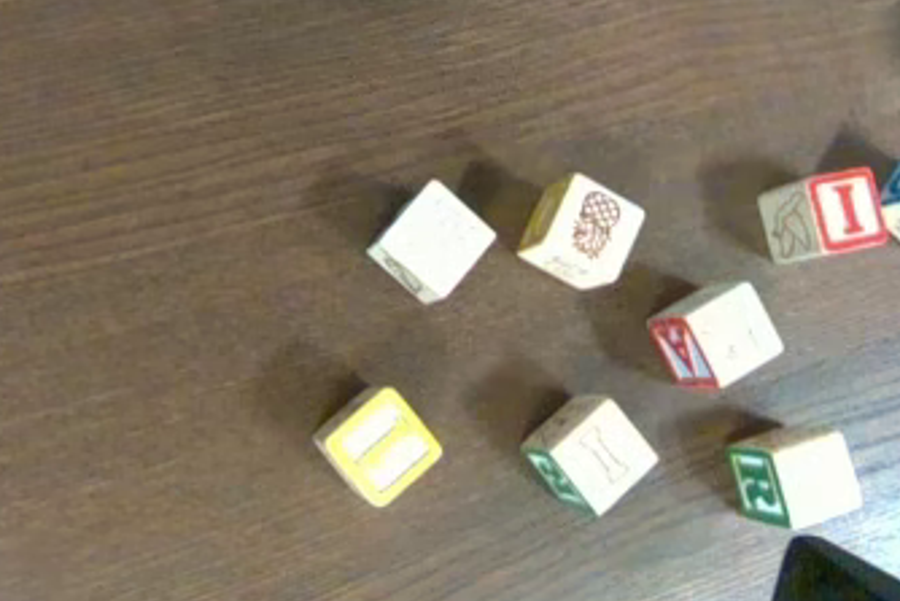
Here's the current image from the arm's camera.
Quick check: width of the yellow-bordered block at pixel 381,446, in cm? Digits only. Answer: 3.2
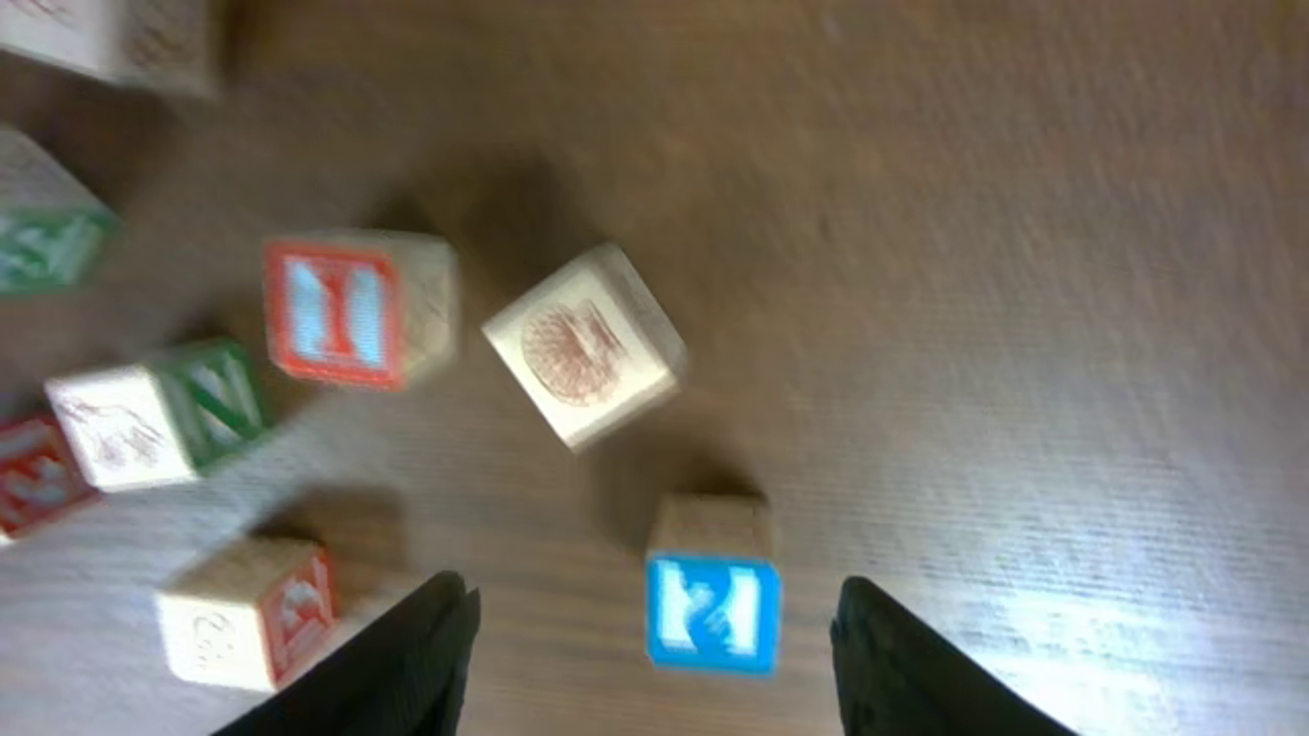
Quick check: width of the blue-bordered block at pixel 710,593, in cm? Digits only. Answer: 3.0
